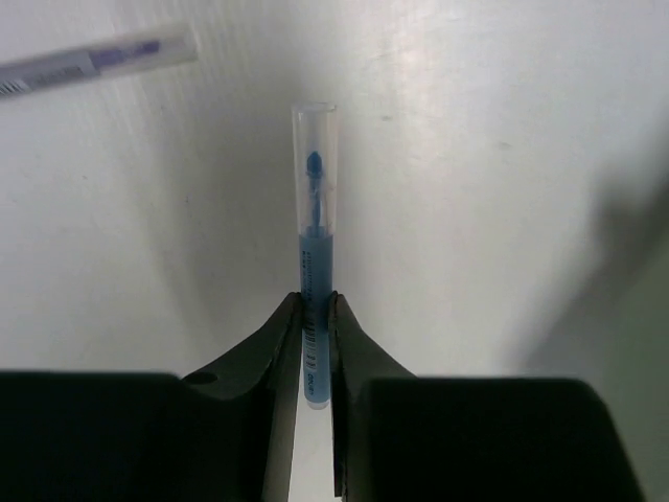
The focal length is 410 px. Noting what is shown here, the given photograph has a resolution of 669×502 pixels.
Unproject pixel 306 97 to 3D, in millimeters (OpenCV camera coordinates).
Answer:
(-12, -68, 176)

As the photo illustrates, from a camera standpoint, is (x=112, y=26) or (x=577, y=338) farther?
(x=577, y=338)

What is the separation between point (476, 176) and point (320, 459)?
0.651 ft

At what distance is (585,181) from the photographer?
0.630 ft

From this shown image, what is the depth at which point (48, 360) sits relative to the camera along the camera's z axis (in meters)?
0.229

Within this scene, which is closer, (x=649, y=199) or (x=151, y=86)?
(x=151, y=86)

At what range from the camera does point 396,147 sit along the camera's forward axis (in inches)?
7.28

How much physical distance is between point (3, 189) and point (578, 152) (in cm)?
26.8

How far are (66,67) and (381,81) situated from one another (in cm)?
13.2

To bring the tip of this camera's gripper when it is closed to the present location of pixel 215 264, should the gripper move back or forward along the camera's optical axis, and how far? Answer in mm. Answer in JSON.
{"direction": "forward", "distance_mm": 57}

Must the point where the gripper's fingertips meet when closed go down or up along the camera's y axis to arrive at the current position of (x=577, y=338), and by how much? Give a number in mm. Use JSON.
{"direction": "down", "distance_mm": 29}

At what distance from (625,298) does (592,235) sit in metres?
0.045

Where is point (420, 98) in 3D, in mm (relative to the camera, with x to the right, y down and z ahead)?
(37, -68, 176)

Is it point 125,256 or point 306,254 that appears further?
point 125,256

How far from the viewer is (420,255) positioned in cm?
20.6

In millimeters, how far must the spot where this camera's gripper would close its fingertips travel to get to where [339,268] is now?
61

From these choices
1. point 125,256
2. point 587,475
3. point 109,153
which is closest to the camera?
point 587,475

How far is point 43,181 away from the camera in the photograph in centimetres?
18.9

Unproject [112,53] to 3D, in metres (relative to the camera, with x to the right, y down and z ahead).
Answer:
(-0.092, -0.084, 0.167)

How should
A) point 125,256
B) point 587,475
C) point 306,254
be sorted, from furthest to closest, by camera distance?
point 125,256, point 306,254, point 587,475

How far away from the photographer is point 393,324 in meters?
0.223

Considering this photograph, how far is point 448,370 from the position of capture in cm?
23.6

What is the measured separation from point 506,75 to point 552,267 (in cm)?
9.9

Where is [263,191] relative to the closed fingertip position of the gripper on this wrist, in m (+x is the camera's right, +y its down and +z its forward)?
(-0.027, -0.047, 0.043)

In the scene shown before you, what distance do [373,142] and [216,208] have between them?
0.261ft

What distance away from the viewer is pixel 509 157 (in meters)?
0.187

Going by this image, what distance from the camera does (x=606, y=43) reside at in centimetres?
16.9
